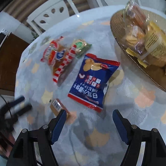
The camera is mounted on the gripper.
Give me the range from the camera to the red-and-white striped snack bag seen at (59, 61). Roughly is fine.
=> 17 cm
Need depth of the spot at (129, 111) from the camera. Roughly is fine.
=> 13 cm
What's the distance to the blue chip bag seen at (94, 81) from the camera position? Roughly is fine.
=> 15 cm
Does the spot at (132, 65) appear closer to the camera than the small green packet seen at (82, 46) in this picture?
=> Yes
Quick one: how much further out is the spot at (107, 37) than the spot at (124, 80)? Roughly is fine.
=> 4 cm
Tell me how far into the scene the spot at (81, 155) sits, measured from the camera. Roughly is fine.
=> 14 cm
